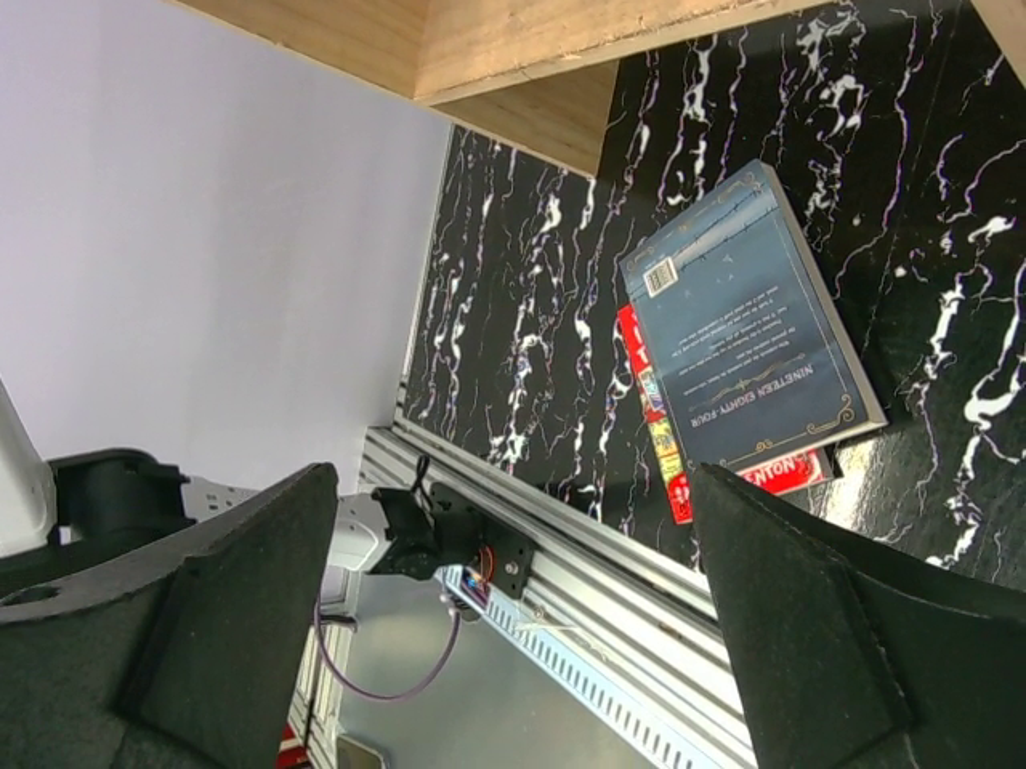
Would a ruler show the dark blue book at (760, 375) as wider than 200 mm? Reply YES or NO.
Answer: NO
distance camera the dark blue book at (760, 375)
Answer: Approximately 445 mm
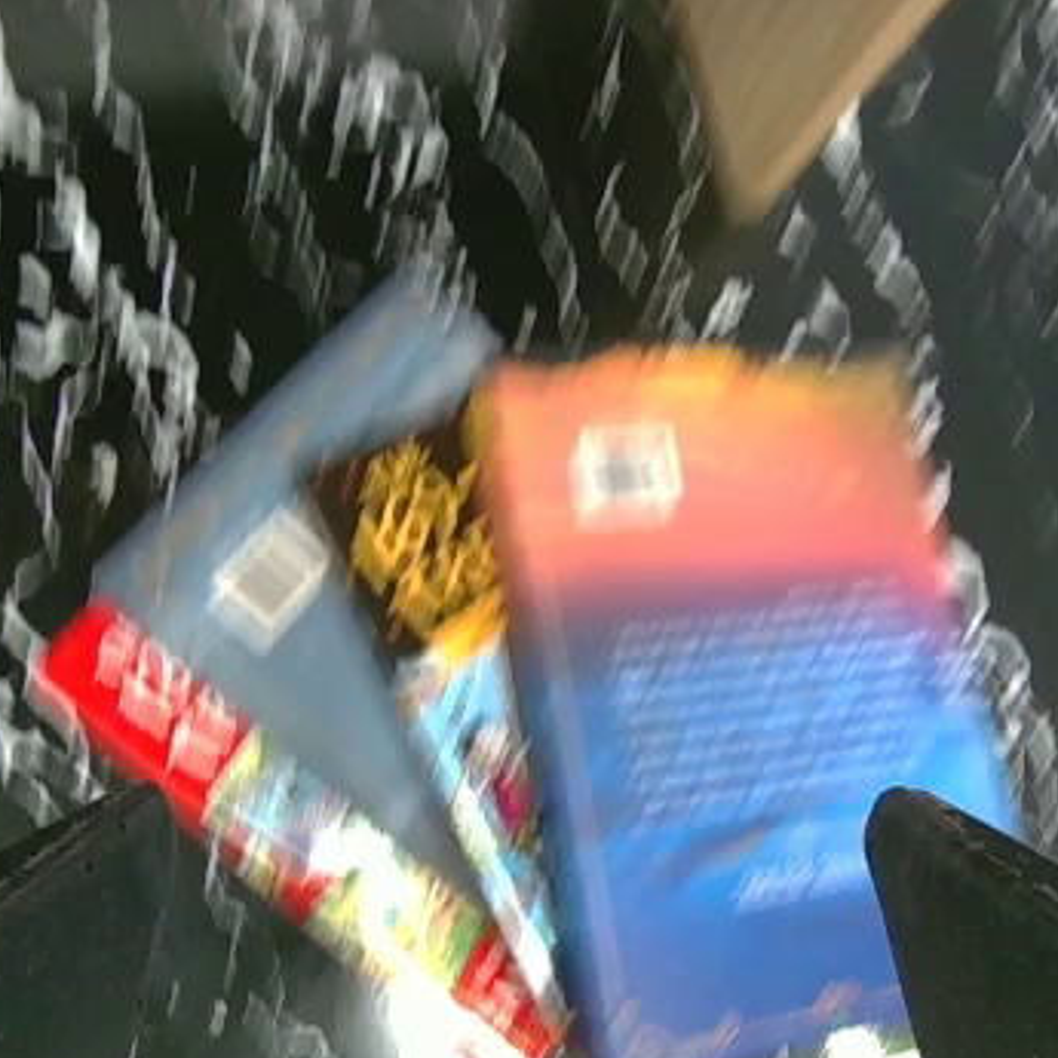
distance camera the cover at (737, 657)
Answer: Approximately 353 mm
